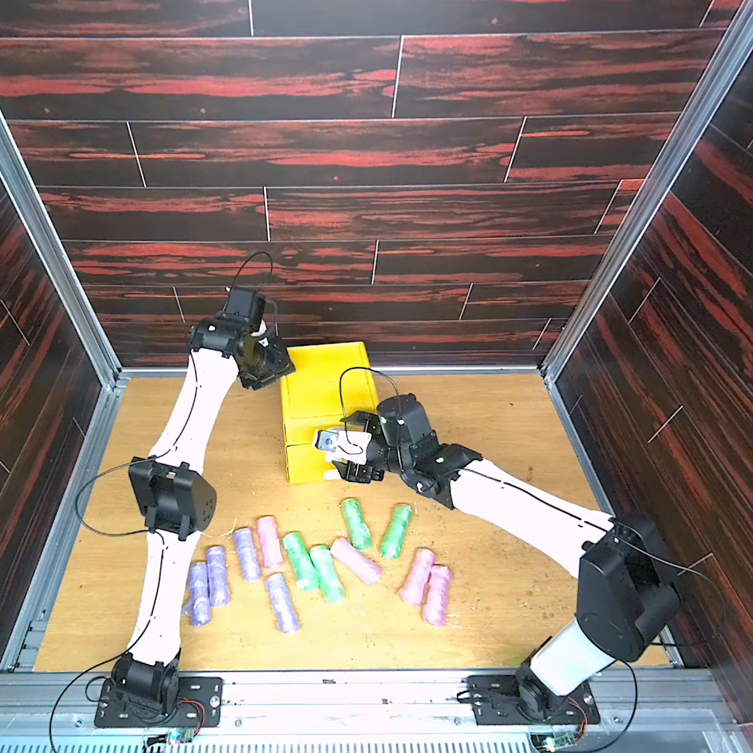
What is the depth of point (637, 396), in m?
0.931
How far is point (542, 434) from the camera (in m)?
1.117
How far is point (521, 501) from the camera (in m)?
0.535
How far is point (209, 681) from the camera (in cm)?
76.8
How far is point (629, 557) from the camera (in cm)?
49.9
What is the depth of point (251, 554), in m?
0.895
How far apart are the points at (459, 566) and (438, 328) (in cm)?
57.7
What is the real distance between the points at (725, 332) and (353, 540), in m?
0.709
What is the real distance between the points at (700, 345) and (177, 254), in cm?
99.9
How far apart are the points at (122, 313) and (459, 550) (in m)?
0.931
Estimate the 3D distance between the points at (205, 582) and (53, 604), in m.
0.289
